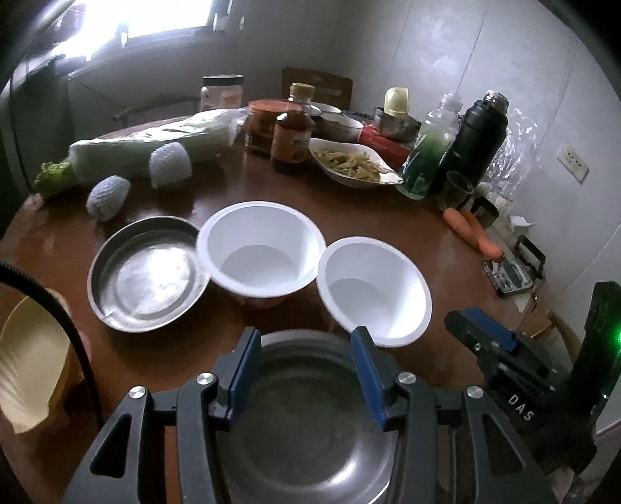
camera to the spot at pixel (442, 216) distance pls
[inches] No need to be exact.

16 inches

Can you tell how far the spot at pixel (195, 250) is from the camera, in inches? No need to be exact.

9 inches

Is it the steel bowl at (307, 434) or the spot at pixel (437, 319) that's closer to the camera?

the steel bowl at (307, 434)

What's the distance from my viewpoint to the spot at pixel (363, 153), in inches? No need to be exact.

18 inches

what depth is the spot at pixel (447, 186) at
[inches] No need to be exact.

15 inches

